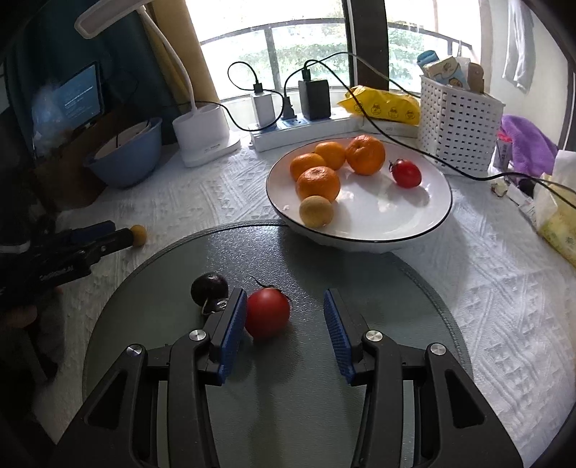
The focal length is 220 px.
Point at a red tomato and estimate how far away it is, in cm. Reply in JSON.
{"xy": [267, 312], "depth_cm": 11.9}
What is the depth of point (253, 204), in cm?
23.3
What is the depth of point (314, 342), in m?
0.126
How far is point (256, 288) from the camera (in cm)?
16.0
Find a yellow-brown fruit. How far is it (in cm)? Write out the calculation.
Pixel: (316, 211)
Edges: (299, 212), (334, 212)
Size in pixels = 334 - 299 = 35 px
Actual size ≈ 2.7 cm
Distance from the camera = focal length · actual size / size in pixels = 220 · 2.7 / 35 = 17.0 cm
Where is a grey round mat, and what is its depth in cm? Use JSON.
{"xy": [288, 378], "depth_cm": 11.2}
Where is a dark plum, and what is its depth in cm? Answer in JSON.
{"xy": [209, 287], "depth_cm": 13.9}
